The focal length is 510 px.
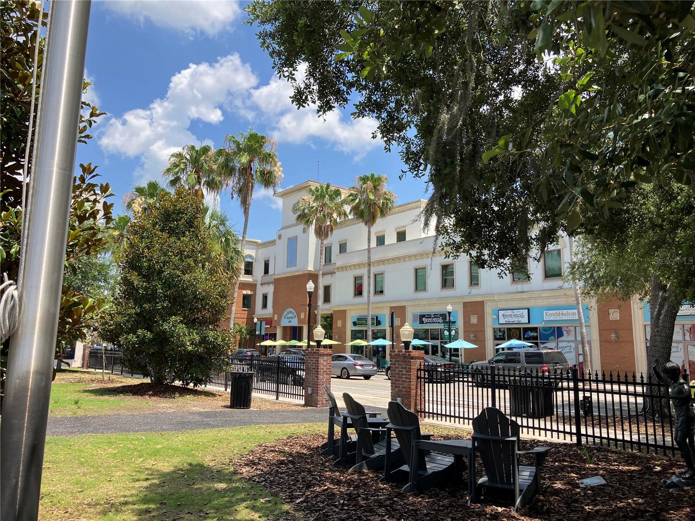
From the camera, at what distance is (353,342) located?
128 ft

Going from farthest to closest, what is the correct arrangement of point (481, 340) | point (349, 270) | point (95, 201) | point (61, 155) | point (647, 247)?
point (349, 270)
point (481, 340)
point (647, 247)
point (95, 201)
point (61, 155)

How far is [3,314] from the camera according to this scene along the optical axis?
7.32ft

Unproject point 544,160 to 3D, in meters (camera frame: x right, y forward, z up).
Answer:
(1.99, 5.16, 1.01)

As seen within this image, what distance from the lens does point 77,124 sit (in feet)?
7.98

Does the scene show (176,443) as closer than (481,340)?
Yes

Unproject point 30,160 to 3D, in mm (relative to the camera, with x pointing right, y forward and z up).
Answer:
(-2695, 4352, 851)

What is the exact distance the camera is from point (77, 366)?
117 ft

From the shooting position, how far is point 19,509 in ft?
7.26

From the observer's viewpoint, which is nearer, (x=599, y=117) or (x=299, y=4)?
(x=599, y=117)

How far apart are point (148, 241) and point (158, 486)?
12289 mm

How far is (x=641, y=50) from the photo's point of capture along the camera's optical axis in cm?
573

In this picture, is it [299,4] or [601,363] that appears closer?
[299,4]

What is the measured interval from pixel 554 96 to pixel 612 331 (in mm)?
24294

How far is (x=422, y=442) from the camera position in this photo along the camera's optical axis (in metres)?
6.10

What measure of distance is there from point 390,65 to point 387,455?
5.44m

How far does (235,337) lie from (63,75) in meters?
16.4

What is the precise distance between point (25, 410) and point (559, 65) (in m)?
9.59

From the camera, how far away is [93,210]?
446 centimetres

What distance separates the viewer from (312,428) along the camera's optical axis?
431 inches

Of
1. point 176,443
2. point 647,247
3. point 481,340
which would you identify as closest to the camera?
point 176,443

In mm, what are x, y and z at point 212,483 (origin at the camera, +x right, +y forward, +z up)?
(-1678, 6348, -2767)

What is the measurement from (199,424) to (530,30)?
9898 mm
